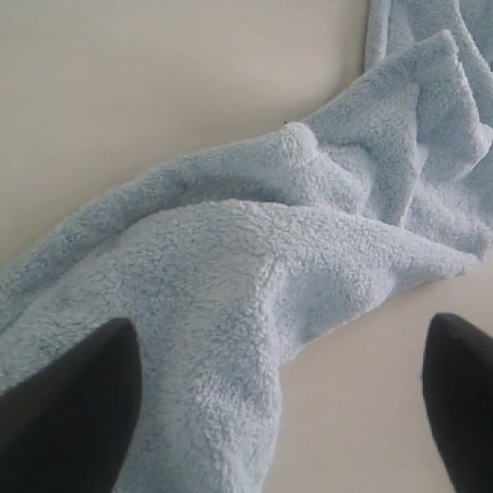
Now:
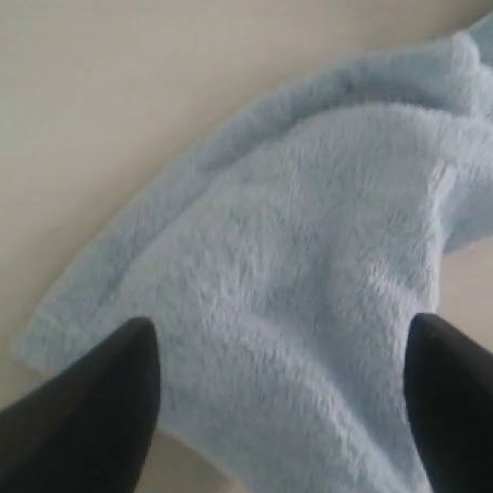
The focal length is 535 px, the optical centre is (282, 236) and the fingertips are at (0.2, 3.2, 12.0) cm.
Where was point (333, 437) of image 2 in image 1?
out of view
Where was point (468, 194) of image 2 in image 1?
[308, 284]
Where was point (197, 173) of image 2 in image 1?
[10, 299]
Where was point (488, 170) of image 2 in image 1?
[324, 258]
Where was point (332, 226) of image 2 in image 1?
[162, 339]
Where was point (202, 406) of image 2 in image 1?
out of view
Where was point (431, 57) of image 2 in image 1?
[262, 149]
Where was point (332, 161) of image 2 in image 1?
[159, 269]
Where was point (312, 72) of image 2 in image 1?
[142, 174]
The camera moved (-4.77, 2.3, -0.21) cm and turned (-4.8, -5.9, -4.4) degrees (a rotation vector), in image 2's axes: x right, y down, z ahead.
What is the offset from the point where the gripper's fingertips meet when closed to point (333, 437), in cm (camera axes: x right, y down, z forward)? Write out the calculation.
In image 1: out of view, so can't triangulate
Depth by eye ≈ 18.4 cm
Right of the camera = (x − centre x) × depth / focal length = (333 − 282) × 18.4 / 535 = 1.8 cm
Down from the camera = (y − centre y) × depth / focal length = (437 − 236) × 18.4 / 535 = 6.9 cm
Offset = (right, down, depth) − fingertips = (1.8, 6.9, 18.4) − (0.2, 3.2, 12.0) = (1.6, 3.7, 6.4) cm
Between the fingers? no
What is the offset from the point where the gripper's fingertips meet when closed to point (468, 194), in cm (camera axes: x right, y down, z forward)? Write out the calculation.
In image 1: (308, 284)
Lens distortion: small
Without the rotation = (308, 284) rotated by (4.8, 5.9, 4.4) degrees = (361, 243)
Disparity in x = 361 − 468 = -107 px
Pixels from centre = 361 − 282 = 79 px
Depth = (focal length × move right − pixels from centre × move ahead) / disparity = (535 × (-4.77) − 79 × (-0.21)) / (-107) = (-2551.95 − (-16.59)) / (-107) = -2535.36 / (-107) = 23.7 cm
Right of the camera = (x − centre x) × depth / focal length = (468 − 282) × 23.7 / 535 = 8.2 cm
Down from the camera = (y − centre y) × depth / focal length = (194 − 236) × 23.7 / 535 = -1.9 cm
Offset = (right, down, depth) − fingertips = (8.2, -1.9, 23.7) − (0.2, 3.2, 12.0) = (8.0, -5.1, 11.7) cm
Between the fingers? no
